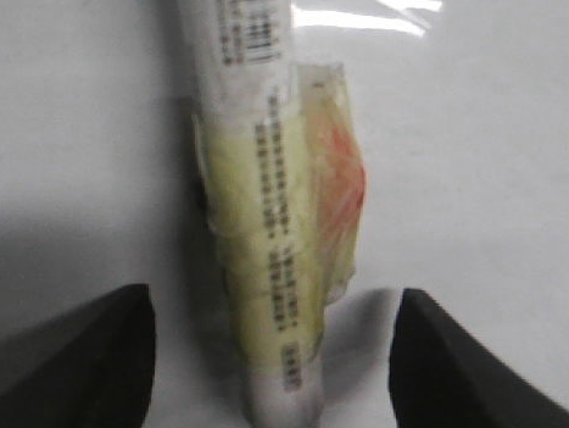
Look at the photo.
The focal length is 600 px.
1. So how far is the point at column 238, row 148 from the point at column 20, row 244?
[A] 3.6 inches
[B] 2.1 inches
[B]
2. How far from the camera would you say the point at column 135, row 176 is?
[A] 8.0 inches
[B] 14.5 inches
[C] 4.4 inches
[C]
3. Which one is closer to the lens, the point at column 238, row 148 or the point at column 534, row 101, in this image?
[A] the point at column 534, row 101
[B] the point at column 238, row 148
[B]
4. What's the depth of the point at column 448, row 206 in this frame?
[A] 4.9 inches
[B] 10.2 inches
[A]
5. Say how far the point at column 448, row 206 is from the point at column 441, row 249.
0.4 inches.
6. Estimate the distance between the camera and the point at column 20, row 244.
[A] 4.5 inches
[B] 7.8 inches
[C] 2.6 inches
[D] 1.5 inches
[A]
